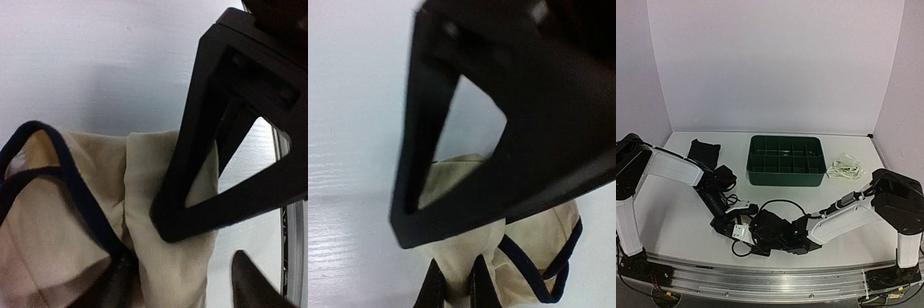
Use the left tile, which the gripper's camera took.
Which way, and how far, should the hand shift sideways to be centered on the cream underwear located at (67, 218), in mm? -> Probably 48 mm to the left.
